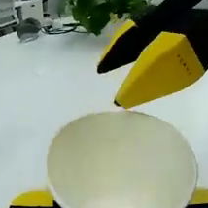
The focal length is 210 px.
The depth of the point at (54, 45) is 82.8 cm.
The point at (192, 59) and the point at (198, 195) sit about 6.9 cm from each other.
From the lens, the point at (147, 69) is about 10.1 cm away.
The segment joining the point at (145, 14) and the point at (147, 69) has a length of 7.6 cm.
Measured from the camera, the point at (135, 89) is 10.7 cm away.
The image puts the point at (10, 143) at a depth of 36.1 cm.
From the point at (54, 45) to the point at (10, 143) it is 56.8 cm.
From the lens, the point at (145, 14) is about 15.2 cm away.
